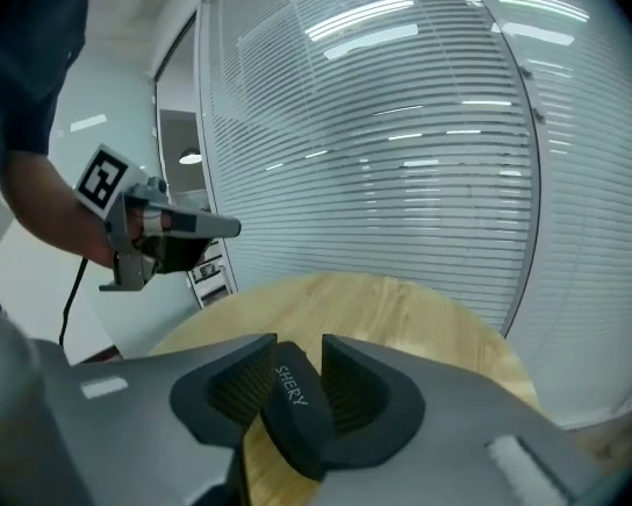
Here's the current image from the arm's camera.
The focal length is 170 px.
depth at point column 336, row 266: 53.4 centimeters
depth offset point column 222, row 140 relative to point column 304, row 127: 17.9 centimeters
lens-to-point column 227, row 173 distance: 65.5 centimeters
